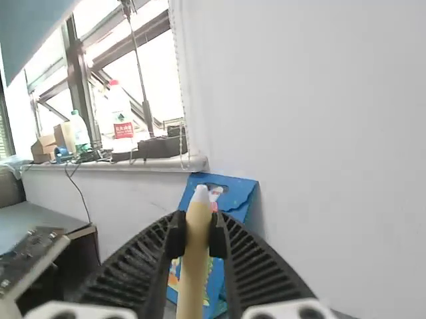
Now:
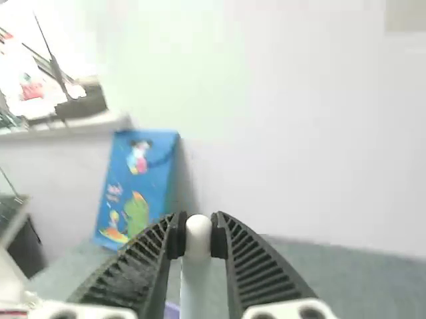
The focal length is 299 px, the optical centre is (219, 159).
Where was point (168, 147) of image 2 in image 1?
[243, 195]
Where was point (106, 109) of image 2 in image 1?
[186, 149]
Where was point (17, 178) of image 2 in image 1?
[95, 208]
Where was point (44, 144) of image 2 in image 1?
[123, 178]
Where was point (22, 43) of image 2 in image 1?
[122, 88]
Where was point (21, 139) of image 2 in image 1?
[105, 172]
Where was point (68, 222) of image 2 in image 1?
hidden
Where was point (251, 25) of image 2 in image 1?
[356, 69]
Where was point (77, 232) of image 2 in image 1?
hidden
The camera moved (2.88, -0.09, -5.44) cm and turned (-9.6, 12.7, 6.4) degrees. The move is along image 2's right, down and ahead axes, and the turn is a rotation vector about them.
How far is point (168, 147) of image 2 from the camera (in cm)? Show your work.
Match in image 1: (243, 195)
Lens distortion: small
Without the rotation = (243, 195) rotated by (9.6, -12.7, -6.4) degrees = (177, 146)
Parallax in x = 177 − 168 = 9 px, too small to triangulate
Depth by eye ≈ 64.8 cm
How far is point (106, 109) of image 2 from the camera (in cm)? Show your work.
Match in image 1: (186, 149)
Lens distortion: small
Without the rotation = (186, 149) rotated by (9.6, -12.7, -6.4) degrees = (111, 104)
Parallax in x = 111 − 106 = 5 px, too small to triangulate
Depth by eye ≈ 76.9 cm
